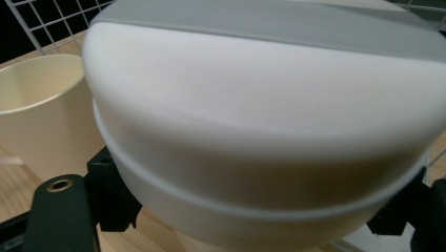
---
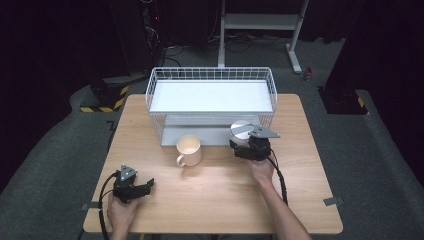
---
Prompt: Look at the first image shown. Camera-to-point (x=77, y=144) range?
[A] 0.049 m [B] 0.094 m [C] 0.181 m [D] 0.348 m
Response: C

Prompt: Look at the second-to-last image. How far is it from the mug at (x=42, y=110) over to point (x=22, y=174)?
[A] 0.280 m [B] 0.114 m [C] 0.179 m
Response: B

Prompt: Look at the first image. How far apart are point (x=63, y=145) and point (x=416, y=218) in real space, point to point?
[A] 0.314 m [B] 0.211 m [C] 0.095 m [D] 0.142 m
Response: B

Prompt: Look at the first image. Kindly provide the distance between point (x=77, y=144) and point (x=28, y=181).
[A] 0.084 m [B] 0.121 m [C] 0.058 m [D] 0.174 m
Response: A

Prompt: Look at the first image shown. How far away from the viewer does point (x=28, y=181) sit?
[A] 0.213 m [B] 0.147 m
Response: A

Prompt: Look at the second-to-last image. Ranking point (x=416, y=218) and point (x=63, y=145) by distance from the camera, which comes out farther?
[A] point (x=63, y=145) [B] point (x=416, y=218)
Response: A

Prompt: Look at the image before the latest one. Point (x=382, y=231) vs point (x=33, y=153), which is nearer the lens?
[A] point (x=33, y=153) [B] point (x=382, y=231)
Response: B

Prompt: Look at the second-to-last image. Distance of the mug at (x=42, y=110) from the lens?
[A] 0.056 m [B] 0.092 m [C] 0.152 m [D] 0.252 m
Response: C

